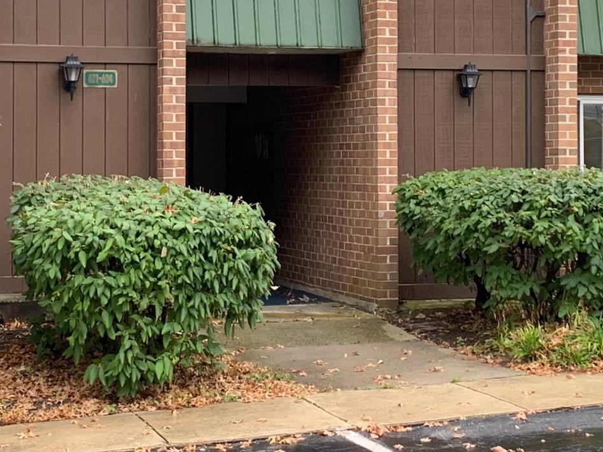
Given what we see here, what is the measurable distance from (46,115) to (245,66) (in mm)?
2322

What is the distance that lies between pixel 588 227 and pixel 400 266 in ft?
10.7

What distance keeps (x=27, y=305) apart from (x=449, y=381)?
447 cm

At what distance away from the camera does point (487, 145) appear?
14339 millimetres

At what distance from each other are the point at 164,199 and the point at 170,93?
3.43 metres

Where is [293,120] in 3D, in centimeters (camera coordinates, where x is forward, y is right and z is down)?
(1625, -10, -131)

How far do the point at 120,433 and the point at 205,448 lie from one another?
27.5 inches

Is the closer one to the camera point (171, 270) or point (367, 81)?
point (171, 270)

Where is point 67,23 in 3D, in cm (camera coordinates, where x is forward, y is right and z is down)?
(1318, -237, -205)

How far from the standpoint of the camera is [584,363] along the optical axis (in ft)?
36.2

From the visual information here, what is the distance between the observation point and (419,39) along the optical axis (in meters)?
14.1

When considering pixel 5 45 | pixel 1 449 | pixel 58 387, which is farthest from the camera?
pixel 5 45

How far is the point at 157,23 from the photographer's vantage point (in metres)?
13.3

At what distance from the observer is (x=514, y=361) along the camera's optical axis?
11.3 m

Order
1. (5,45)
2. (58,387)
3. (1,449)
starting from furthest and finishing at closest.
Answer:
(5,45), (58,387), (1,449)

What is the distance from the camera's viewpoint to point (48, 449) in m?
8.51

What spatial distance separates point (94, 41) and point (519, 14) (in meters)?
4.70

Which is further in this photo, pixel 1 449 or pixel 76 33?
pixel 76 33

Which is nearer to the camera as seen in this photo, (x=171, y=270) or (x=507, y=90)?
(x=171, y=270)

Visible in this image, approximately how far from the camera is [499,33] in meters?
14.4

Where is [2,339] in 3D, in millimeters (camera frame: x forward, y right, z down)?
(12088, -2724, 1027)

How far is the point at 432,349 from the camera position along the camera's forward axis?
39.5 ft

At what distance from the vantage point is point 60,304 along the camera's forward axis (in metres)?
9.41
